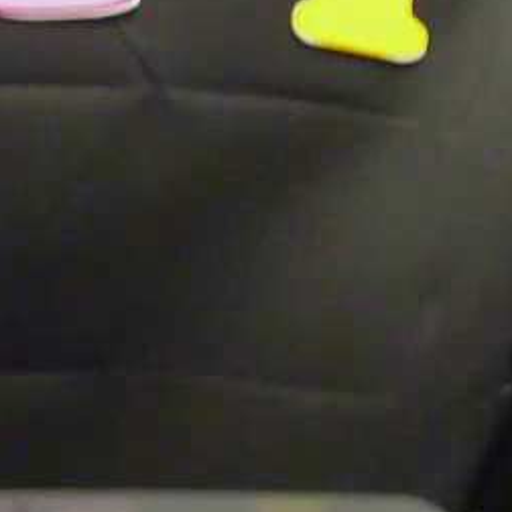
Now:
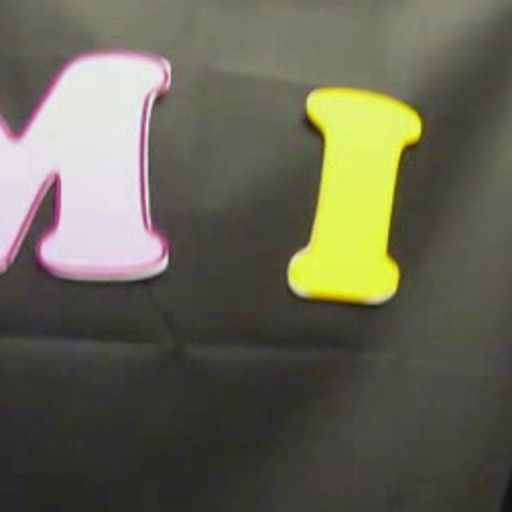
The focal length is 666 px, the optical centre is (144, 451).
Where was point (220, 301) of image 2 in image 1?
[208, 44]
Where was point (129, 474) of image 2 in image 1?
[100, 249]
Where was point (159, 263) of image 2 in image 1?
[130, 0]
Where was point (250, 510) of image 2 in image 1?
[252, 299]
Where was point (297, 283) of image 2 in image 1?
[303, 29]
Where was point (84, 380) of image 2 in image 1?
[42, 136]
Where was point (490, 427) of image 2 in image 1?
out of view
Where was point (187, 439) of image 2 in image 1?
[172, 207]
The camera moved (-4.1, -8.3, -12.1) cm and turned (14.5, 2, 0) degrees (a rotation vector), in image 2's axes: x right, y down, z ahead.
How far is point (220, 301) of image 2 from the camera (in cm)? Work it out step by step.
In image 1: (208, 44)
Lens distortion: too large to triangulate
Estimated depth ≈ 64.0 cm
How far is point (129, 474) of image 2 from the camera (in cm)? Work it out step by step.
In image 1: (100, 249)
Lens distortion: too large to triangulate
Estimated depth ≈ 70.0 cm
